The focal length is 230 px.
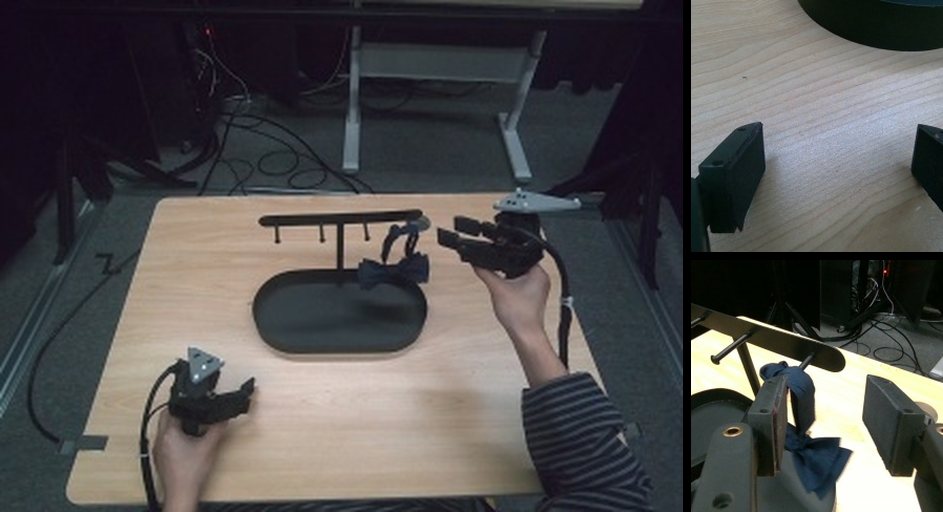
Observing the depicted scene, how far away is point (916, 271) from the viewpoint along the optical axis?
4.523 feet

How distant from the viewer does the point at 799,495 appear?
0.879 ft

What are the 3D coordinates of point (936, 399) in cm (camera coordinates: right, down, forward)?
(18.7, 2.1, 36.6)

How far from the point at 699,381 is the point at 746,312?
34.02 inches

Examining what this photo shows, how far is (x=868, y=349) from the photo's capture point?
1.564 metres

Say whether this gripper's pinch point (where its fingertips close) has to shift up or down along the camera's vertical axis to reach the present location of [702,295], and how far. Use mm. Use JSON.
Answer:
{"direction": "up", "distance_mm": 377}

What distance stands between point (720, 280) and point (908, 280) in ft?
3.824

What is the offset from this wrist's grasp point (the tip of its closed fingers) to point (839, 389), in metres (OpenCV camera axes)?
(0.035, 0.000, 0.286)

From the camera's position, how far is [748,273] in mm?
1146

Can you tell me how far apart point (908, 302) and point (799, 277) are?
740 millimetres

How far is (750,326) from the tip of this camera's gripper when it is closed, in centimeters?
11.5

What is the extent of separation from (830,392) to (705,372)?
0.883 feet

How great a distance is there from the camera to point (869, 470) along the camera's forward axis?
0.944ft

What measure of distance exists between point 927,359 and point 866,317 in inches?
20.88

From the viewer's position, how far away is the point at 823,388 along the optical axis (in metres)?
0.403

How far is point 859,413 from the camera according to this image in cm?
35.5

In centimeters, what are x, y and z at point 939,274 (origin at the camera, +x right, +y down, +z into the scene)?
(86.8, -79.5, 164.9)

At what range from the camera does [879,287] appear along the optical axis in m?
1.720

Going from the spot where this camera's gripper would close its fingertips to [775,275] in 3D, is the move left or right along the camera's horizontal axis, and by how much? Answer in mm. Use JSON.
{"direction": "left", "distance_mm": 235}

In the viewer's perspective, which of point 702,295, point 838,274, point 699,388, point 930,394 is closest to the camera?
point 930,394

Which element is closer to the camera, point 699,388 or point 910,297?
point 699,388

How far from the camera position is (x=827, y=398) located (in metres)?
0.385

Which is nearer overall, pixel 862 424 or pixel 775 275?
pixel 862 424

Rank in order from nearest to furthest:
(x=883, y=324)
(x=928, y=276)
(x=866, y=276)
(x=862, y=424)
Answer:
(x=862, y=424), (x=928, y=276), (x=866, y=276), (x=883, y=324)

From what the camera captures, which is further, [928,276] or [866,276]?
[866,276]

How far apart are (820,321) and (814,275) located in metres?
0.416

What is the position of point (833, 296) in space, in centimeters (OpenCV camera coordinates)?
(11.0, -61.2, 155.8)
